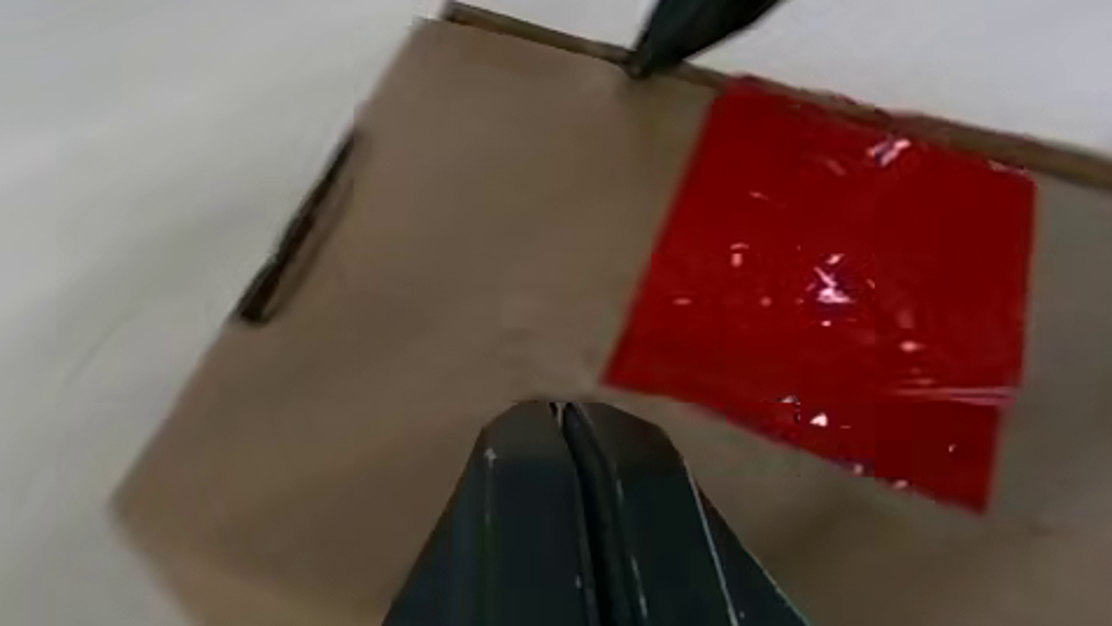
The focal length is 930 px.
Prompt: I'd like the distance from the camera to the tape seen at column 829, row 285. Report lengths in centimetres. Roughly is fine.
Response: 11 cm.

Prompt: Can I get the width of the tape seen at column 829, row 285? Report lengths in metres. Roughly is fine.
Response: 0.04 m.

